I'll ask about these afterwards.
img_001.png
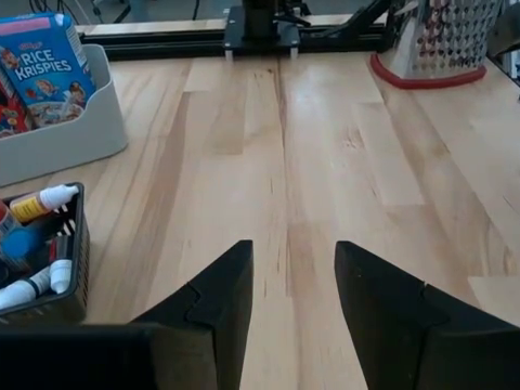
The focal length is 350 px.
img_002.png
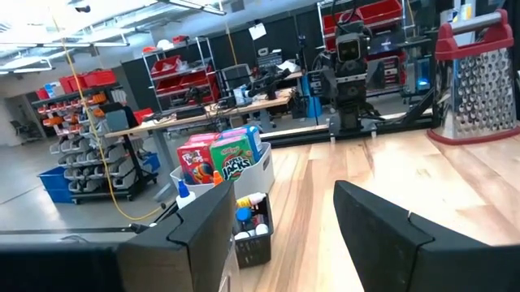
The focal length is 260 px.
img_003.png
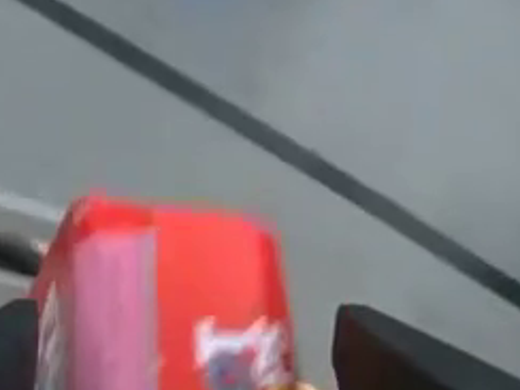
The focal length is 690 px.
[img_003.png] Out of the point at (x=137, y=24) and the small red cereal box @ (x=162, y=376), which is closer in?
small red cereal box @ (x=162, y=376)
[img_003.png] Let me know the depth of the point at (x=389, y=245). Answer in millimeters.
1552
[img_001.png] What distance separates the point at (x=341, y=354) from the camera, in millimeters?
236
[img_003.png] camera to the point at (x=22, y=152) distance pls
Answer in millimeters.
1228
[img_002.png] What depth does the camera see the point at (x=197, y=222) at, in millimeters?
69
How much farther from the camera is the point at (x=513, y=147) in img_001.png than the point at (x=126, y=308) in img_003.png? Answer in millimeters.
290
